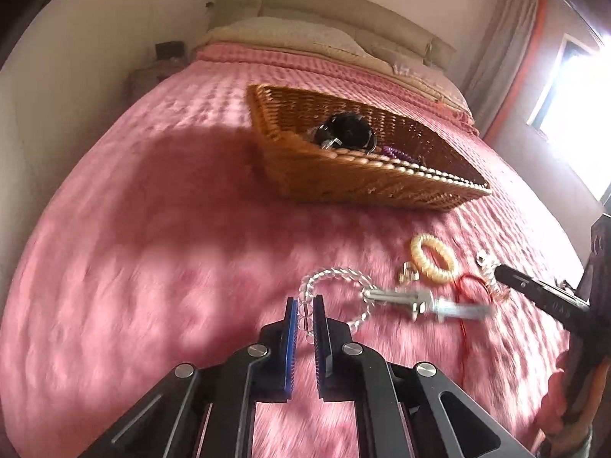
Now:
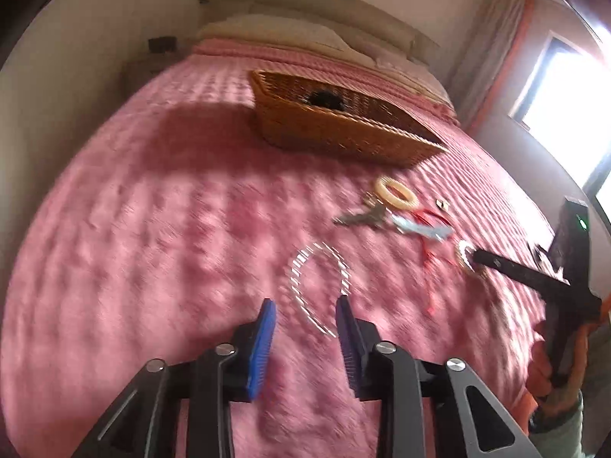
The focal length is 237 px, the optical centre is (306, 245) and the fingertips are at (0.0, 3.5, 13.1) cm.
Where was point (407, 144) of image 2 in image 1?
[448, 189]
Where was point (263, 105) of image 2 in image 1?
[267, 148]
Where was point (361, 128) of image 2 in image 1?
[395, 176]
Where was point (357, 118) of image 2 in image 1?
[389, 162]
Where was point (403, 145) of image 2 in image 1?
[443, 189]
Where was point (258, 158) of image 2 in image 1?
[262, 222]
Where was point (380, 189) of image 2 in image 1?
[417, 254]
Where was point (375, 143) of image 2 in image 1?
[410, 190]
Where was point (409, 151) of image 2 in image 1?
[449, 195]
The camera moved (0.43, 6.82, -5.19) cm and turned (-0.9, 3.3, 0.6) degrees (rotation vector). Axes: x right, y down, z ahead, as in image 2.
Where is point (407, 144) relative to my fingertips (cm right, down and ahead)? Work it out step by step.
Match in image 1: (448, 189)
Lens distortion: too large to triangulate
Estimated depth ≈ 26.2 cm
Right of the camera ≈ 12.9 cm
Down from the camera ≈ -12.9 cm
From the fingertips = (right, down, depth) - fingertips = (12.9, -12.9, 26.2) - (0.0, 3.5, 13.1) = (12.9, -16.4, 13.1) cm
Between the fingers? no
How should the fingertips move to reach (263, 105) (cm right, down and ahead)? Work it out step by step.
Match in image 1: (267, 148)
Lens distortion: too large to triangulate
Estimated depth ≈ 20.1 cm
Right of the camera ≈ -4.2 cm
Down from the camera ≈ -13.8 cm
From the fingertips = (right, down, depth) - fingertips = (-4.2, -13.8, 20.1) - (0.0, 3.5, 13.1) = (-4.2, -17.3, 7.0) cm
Between the fingers? no
